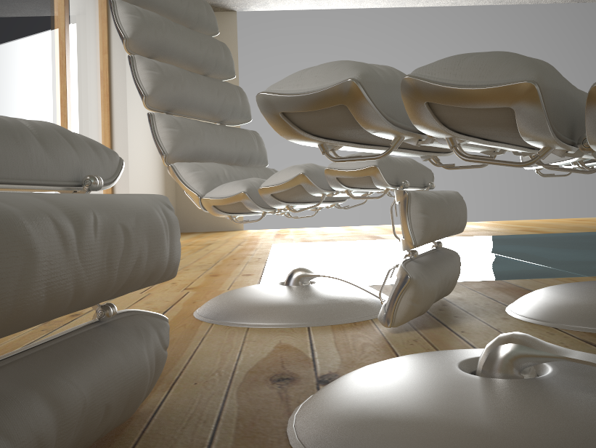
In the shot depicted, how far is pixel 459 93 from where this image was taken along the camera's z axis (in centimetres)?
54

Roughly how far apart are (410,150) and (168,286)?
5.19 ft

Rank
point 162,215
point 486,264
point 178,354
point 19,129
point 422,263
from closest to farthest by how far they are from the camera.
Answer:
point 19,129, point 162,215, point 178,354, point 422,263, point 486,264

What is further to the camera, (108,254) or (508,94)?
(108,254)

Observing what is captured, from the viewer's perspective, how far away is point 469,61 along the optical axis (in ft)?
1.82

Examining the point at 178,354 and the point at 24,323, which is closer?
the point at 24,323

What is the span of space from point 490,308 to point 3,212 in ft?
4.45

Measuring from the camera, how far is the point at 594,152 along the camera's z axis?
0.61 m

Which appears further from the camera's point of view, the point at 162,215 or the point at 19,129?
the point at 162,215

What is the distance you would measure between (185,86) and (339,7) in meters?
5.79

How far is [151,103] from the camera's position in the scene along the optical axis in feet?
5.34

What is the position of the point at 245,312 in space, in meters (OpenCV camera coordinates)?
(-0.12, 0.21, 1.54)

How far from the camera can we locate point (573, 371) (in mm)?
796

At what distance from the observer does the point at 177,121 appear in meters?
1.62

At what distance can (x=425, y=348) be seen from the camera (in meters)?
1.23

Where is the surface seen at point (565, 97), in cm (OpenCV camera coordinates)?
(25, -12, 60)

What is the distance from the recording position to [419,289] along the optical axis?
1.36 m

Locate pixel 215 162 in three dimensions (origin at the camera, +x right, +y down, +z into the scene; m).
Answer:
(-0.23, -0.17, 1.80)

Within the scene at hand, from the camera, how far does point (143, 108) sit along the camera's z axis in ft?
18.4

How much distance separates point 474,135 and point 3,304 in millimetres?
470

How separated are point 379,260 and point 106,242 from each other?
7.94 feet

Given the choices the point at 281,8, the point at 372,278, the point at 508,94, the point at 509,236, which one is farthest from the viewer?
the point at 281,8

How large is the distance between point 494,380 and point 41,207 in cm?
53
